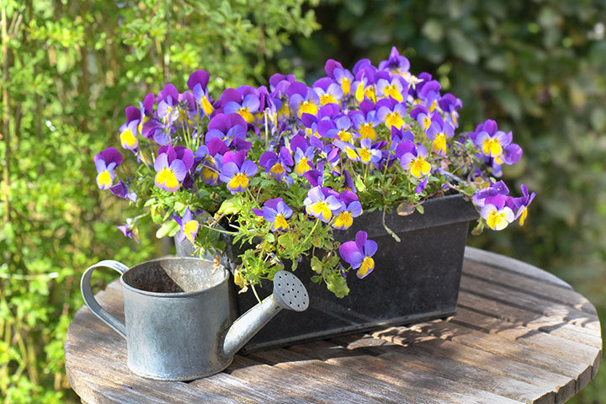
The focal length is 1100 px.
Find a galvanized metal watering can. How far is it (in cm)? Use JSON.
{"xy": [186, 316], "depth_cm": 99.3}
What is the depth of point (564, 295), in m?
1.245
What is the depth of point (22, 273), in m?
1.470
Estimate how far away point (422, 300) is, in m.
1.133
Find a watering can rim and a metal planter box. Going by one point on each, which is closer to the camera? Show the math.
Watering can rim: at (174, 293), depth ~ 100.2 cm
Metal planter box: at (390, 284), depth ~ 110.6 cm
Comparison: 100.2 < 110.6
Closer to the camera: watering can rim
